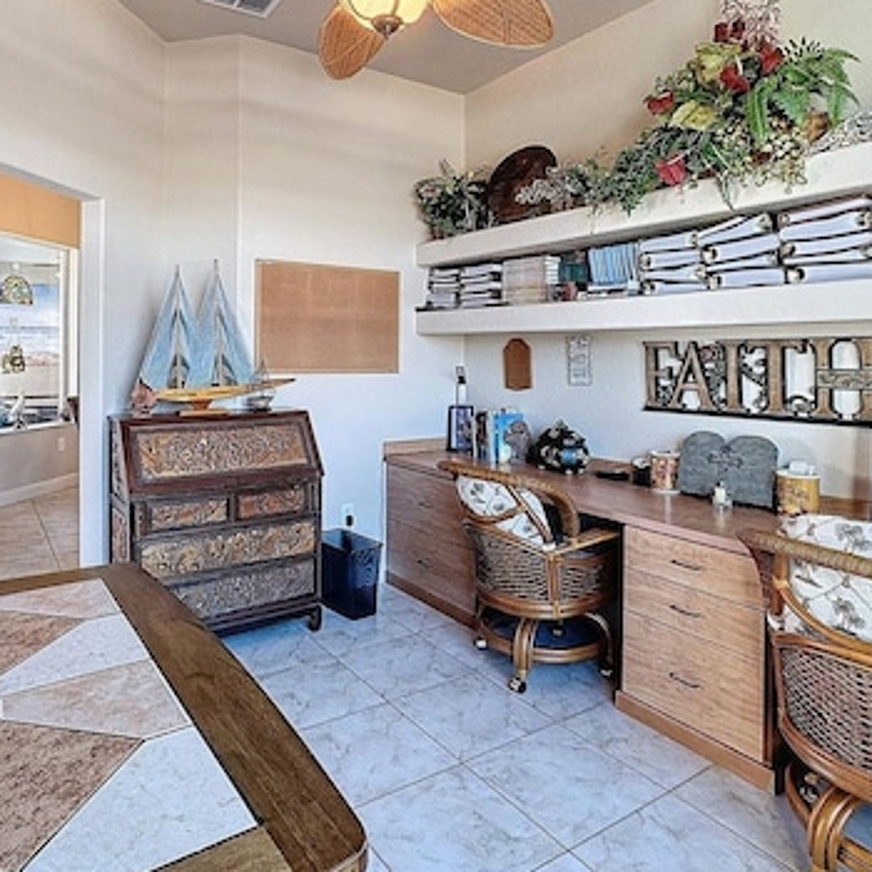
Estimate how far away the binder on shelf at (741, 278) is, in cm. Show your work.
Endpoints: (707, 281), (785, 276)
Physical span ≈ 29.1 cm
Apparent span = √((785 - 707)² + (281 - 276)²) = 78 px
Focal length ≈ 650 px
Distance from the camera = focal length × physical span / apparent span = 650 × 29.1 / 78 = 242.5 cm
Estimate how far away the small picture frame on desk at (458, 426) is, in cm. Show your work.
Endpoints: (461, 403), (459, 454)
Physical span ≈ 31.1 cm
Apparent span = √((461 - 459)² + (454 - 403)²) = 51 px
Distance from the camera = focal length × physical span / apparent span = 650 × 31.1 / 51 = 396.4 cm
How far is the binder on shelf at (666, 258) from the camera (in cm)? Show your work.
Endpoints: (639, 262), (701, 257)
Physical span ≈ 25.5 cm
Apparent span = √((701 - 639)² + (262 - 257)²) = 62 px
Distance from the camera = focal length × physical span / apparent span = 650 × 25.5 / 62 = 267.3 cm
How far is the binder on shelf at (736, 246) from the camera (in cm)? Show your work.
Endpoints: (703, 256), (779, 241)
Physical span ≈ 29.0 cm
Apparent span = √((779 - 703)² + (256 - 241)²) = 77 px
Distance from the camera = focal length × physical span / apparent span = 650 × 29.0 / 77 = 244.8 cm
